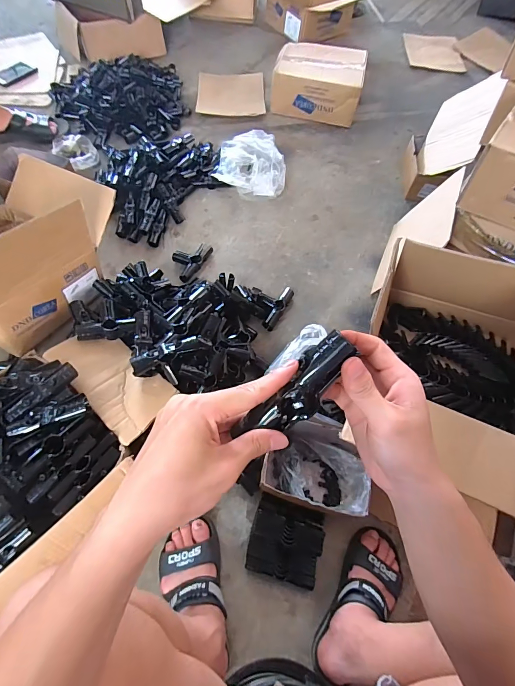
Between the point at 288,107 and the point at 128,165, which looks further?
the point at 288,107

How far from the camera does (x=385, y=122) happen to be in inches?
54.06

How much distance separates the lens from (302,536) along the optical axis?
67.6 cm

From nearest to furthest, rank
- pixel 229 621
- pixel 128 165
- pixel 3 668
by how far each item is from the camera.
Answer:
1. pixel 3 668
2. pixel 229 621
3. pixel 128 165

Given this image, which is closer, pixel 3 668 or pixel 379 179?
pixel 3 668

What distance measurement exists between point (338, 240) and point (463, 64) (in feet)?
4.73

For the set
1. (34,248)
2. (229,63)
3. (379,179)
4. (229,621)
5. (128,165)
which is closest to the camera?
(229,621)

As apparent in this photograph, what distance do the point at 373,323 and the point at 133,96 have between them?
4.141 ft

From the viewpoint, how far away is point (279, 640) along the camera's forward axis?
622 millimetres

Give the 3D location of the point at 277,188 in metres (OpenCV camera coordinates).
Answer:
(0.068, -0.520, 1.166)

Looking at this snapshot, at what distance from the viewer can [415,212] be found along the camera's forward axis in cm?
100.8

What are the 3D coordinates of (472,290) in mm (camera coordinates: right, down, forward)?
(464, -114, 749)

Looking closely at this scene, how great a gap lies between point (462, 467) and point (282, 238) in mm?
777

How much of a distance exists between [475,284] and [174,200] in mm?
863

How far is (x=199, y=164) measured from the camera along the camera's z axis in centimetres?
116.1

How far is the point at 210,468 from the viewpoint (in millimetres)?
244

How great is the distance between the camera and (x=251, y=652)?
613 mm

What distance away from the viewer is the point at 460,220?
823 mm

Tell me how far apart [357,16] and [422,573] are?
261.7cm

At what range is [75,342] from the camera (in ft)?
2.35

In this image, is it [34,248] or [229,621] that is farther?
[34,248]

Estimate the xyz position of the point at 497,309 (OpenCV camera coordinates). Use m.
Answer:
(0.516, -0.073, 0.745)

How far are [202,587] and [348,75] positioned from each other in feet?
5.35
